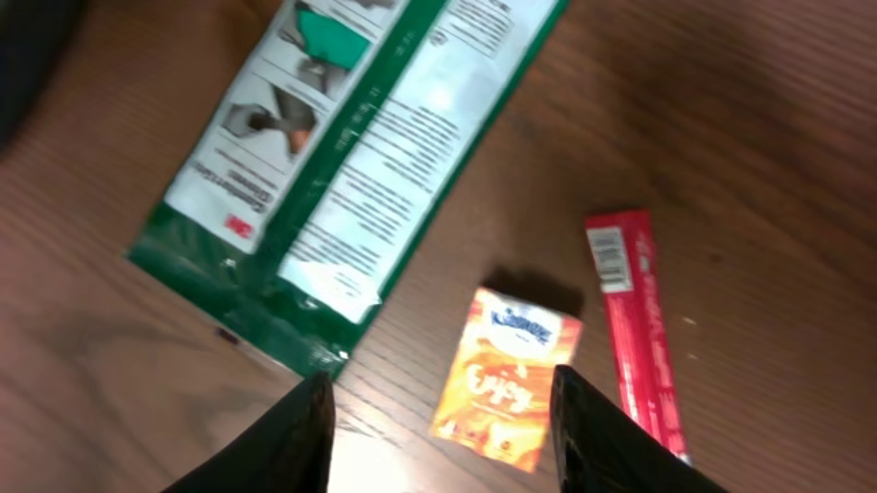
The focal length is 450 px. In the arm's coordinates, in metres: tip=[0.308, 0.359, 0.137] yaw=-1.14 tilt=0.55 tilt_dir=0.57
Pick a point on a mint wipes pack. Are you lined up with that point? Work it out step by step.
Mint wipes pack: pixel (370, 91)
Where the gripper would land: (457, 346)
Gap right in the picture ≈ -0.046 m
Gap up in the picture ≈ 0.134 m
Picture right, in the arm's axes = (cos(yaw), sin(yaw)) = (cos(-1.14), sin(-1.14)) = (0.418, -0.909)
Picture up, in the arm's axes = (-sin(yaw), cos(yaw)) = (0.909, 0.418)
Move = gap right × picture right + gap up × picture up = -0.046 × (0.418, -0.909) + 0.134 × (0.909, 0.418) = (0.103, 0.098) m
Target = tip + move = (0.308, 0.359) + (0.103, 0.098) = (0.411, 0.457) m
Distance to move = √(0.103² + 0.098²) = 0.142 m
Lined up (within 0.02 m)? 0.142 ≥ 0.02, so no
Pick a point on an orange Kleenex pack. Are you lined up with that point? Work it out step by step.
Orange Kleenex pack: pixel (518, 341)
Where the gripper would land: (457, 346)
Gap right in the picture ≈ 0.029 m
Gap up in the picture ≈ 0.002 m
Picture right, in the arm's axes = (cos(yaw), sin(yaw)) = (cos(-1.14), sin(-1.14)) = (0.418, -0.909)
Picture up, in the arm's axes = (-sin(yaw), cos(yaw)) = (0.909, 0.418)
Move = gap right × picture right + gap up × picture up = 0.029 × (0.418, -0.909) + 0.002 × (0.909, 0.418) = (0.014, -0.026) m
Target = tip + move = (0.308, 0.359) + (0.014, -0.026) = (0.322, 0.333) m
Distance to move = √(0.014² + (-0.026)²) = 0.030 m
Lined up (within 0.02 m)? 0.030 ≥ 0.02, so no
